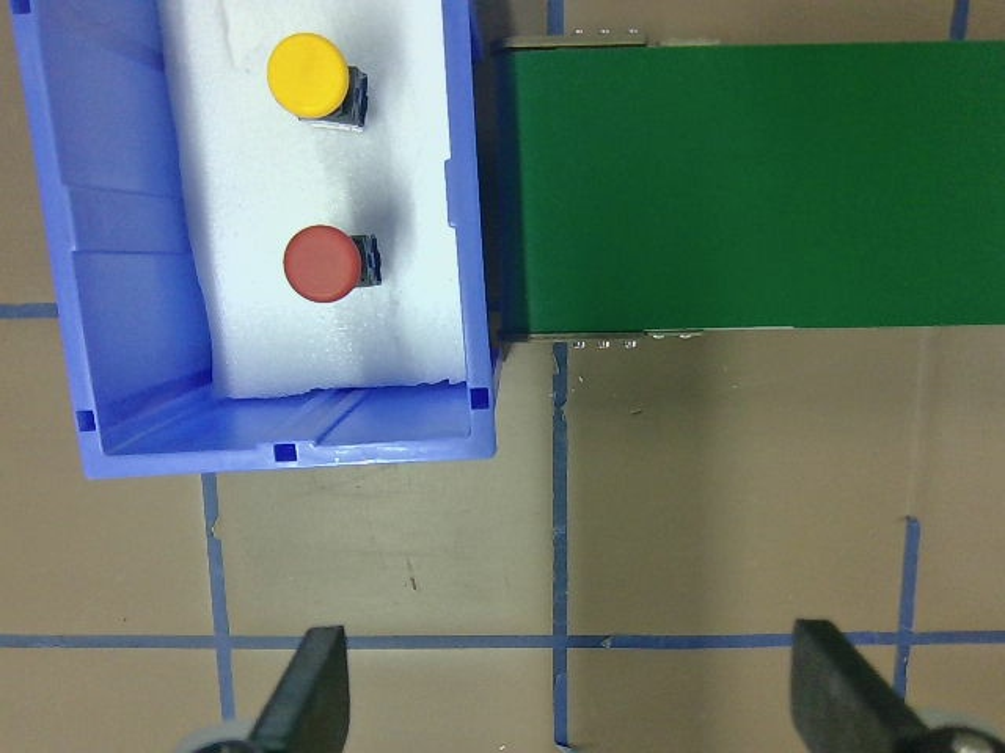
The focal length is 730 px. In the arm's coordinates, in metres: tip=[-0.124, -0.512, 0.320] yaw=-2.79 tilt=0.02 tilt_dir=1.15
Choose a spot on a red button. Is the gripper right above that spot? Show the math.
Red button: pixel (322, 265)
Going straight down, the gripper lands at: (535, 403)
Gap right in the image ~ -0.106 m
Gap up in the image ~ 0.090 m
Image right, in the arm's axes = (cos(yaw), sin(yaw)) = (cos(-2.79), sin(-2.79)) = (-0.939, -0.344)
Image up, in the arm's axes = (-sin(yaw), cos(yaw)) = (0.344, -0.939)
Move = gap right * image right + gap up * image up = -0.106 * (-0.939, -0.344) + 0.090 * (0.344, -0.939) = (0.130, -0.048) m
New position = tip + move = (-0.124, -0.512) + (0.130, -0.048) = (0.006, -0.560) m
Length of the move = sqrt(0.130**2 + (-0.048)**2) = 0.139 m
Lined up (within 0.02 m)? 0.139 >= 0.02, so no
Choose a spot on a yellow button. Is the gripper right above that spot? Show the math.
Yellow button: pixel (308, 71)
Going straight down, the gripper lands at: (535, 403)
Gap right in the image ~ -0.107 m
Gap up in the image ~ 0.182 m
Image right, in the arm's axes = (cos(yaw), sin(yaw)) = (cos(-2.79), sin(-2.79)) = (-0.939, -0.344)
Image up, in the arm's axes = (-sin(yaw), cos(yaw)) = (0.344, -0.939)
Move = gap right * image right + gap up * image up = -0.107 * (-0.939, -0.344) + 0.182 * (0.344, -0.939) = (0.163, -0.134) m
New position = tip + move = (-0.124, -0.512) + (0.163, -0.134) = (0.039, -0.646) m
Length of the move = sqrt(0.163**2 + (-0.134)**2) = 0.211 m
Lined up (within 0.02 m)? 0.211 >= 0.02, so no
